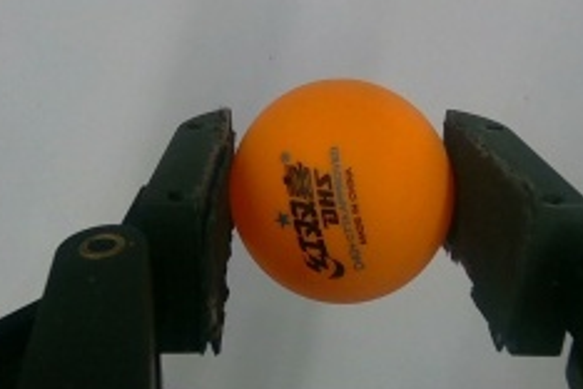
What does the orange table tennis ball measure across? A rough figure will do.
34 mm
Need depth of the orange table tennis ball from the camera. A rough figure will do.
74 mm
